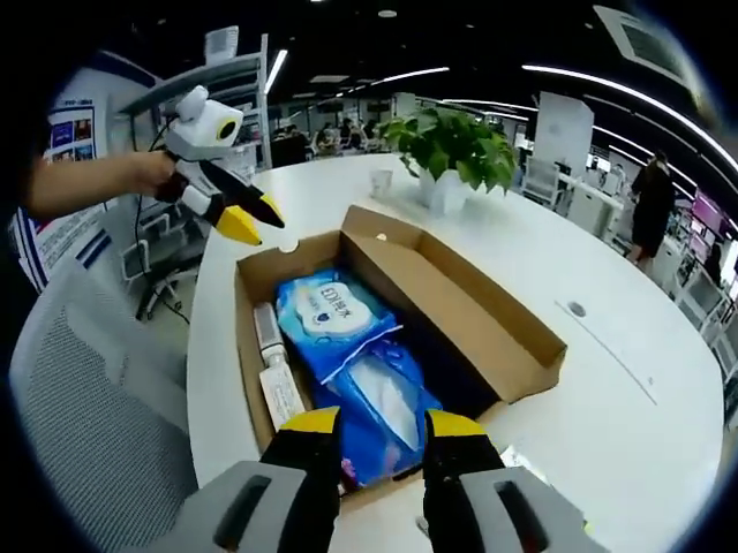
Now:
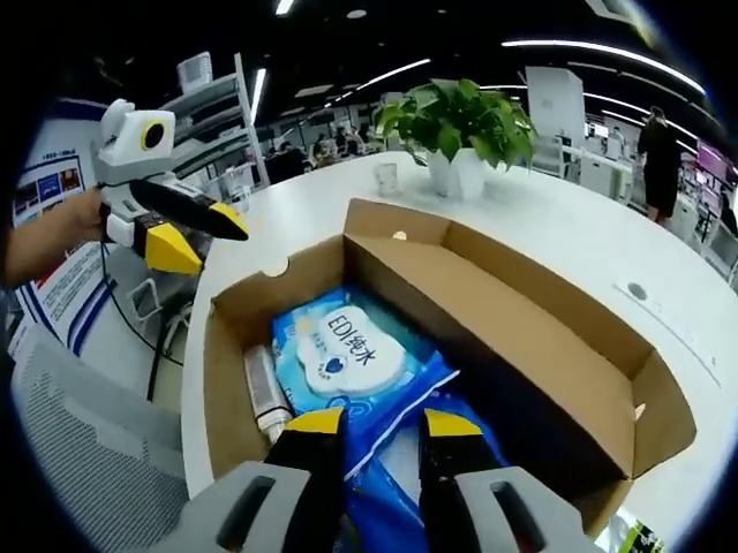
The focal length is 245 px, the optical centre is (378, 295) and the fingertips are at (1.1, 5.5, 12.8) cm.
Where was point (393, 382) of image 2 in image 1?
[361, 329]
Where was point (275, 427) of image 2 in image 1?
[274, 357]
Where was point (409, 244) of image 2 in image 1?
[388, 244]
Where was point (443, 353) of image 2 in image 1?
[395, 315]
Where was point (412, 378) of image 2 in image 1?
[373, 326]
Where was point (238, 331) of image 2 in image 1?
[250, 289]
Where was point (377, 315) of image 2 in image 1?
[356, 289]
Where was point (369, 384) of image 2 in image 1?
[345, 329]
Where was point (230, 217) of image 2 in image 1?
[272, 207]
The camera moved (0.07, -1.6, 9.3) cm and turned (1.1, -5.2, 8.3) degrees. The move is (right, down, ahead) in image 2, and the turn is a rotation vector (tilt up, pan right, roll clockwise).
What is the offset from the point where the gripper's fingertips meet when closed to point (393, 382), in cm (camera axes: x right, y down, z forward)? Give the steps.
Same point in image 1: (361, 329)
Lens distortion: small
Without the rotation = (361, 329) rotated by (-1.1, 5.2, -8.3) degrees = (389, 334)
Disparity in y = 334 − 382 = -48 px
Pixels from centre = 334 − 295 = 39 px
Depth = (focal length × move down − pixels from centre × move ahead) ÷ disparity = (245 × (-1.6) − 39 × 9.3) ÷ (-48) = (-392 − 362.7) ÷ (-48) = -754.7 ÷ (-48) = 15.7 cm
Right of the camera ≈ 1.0 cm
Down from the camera ≈ 5.9 cm
From the fingertips = (right, down, depth) − fingertips = (1.0, 5.9, 15.7) − (1.1, 5.5, 12.8) = (-0.1, 0.4, 2.9) cm
Between the fingers? no
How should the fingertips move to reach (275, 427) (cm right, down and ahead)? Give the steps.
Same point in image 1: (274, 357)
Lens distortion: too large to triangulate
Depth ≈ 15.3 cm
Right of the camera ≈ -7.9 cm
Down from the camera ≈ 10.1 cm
From the fingertips = (right, down, depth) − fingertips = (-7.9, 10.1, 15.3) − (1.1, 5.5, 12.8) = (-9.0, 4.6, 2.5) cm
Between the fingers? no
